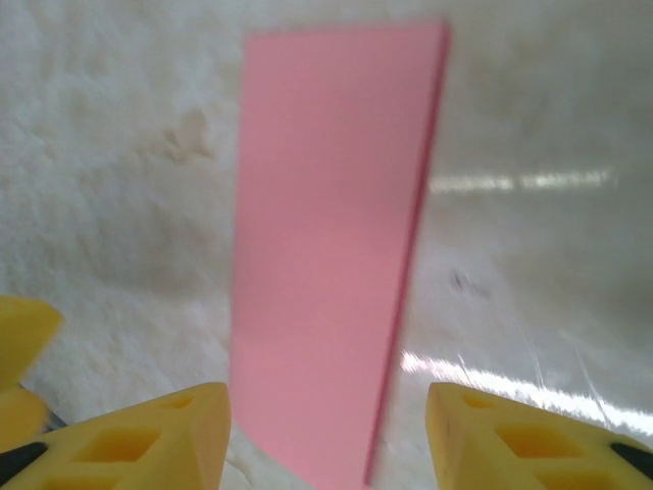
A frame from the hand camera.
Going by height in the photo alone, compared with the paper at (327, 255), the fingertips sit lower.
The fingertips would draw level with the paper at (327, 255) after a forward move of 8.2cm.
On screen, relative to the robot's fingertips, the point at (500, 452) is lower.
